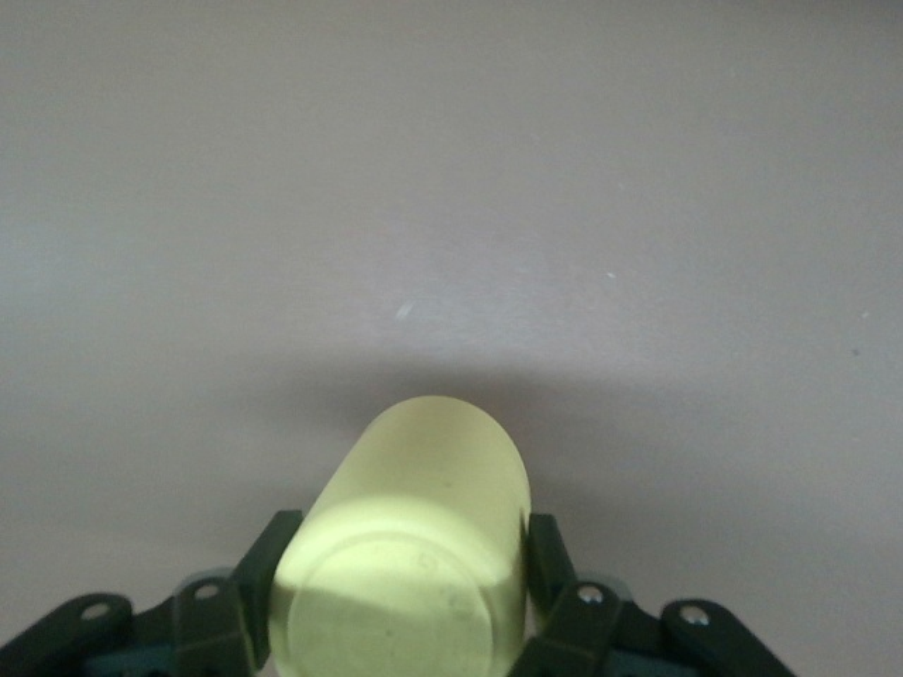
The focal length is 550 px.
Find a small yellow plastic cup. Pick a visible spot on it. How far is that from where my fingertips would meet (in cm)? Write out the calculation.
Where the fingertips would meet: at (419, 539), depth ≈ 16.4 cm
Small yellow plastic cup: at (400, 581), depth ≈ 11.3 cm
Ahead = object depth - fingertip depth = 11.3 - 16.4 = -5.1 cm
Right of the fingertips ≈ -0.1 cm
Down from the fingertips ≈ -1.0 cm
Distance = sqrt(ahead^2 + right^2 + down^2) = sqrt((-5.1)^2 + (-0.1)^2 + (-1.0)^2) = 5.2 cm
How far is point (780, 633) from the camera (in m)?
0.234
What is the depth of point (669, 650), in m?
0.102
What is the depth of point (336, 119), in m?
0.251
